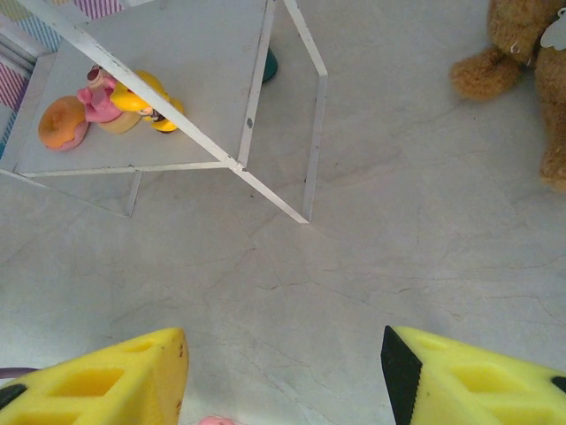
Aligning the TCP with the yellow duck near (125, 99) requires a shift to the left.
The yellow duck near (125, 99) lies ahead of the gripper tips, along the gripper axis, by 196 millimetres.
Per the wrist feed, pointing the jaws at the yellow duck near (125, 99) needs a move up.
